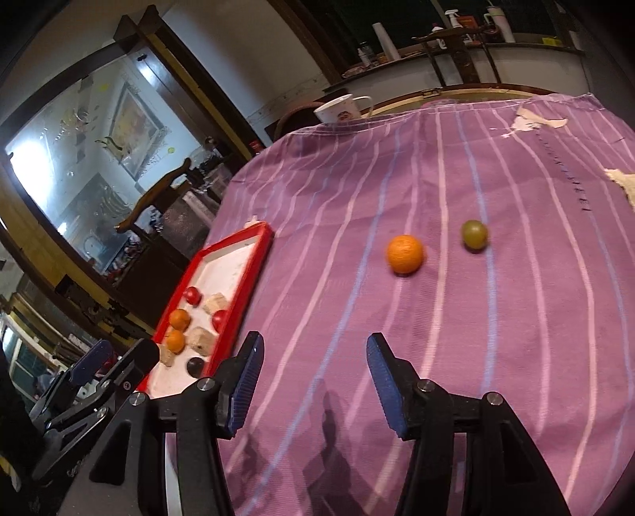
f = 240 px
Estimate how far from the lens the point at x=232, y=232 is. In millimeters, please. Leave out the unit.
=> 512
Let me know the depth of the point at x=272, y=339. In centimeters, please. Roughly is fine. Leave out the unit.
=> 24
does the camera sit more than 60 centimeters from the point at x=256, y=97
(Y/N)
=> Y
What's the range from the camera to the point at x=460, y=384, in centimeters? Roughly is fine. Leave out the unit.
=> 12
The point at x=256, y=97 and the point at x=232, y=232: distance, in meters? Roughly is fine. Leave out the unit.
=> 1.71
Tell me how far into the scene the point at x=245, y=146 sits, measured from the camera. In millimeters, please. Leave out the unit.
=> 1683
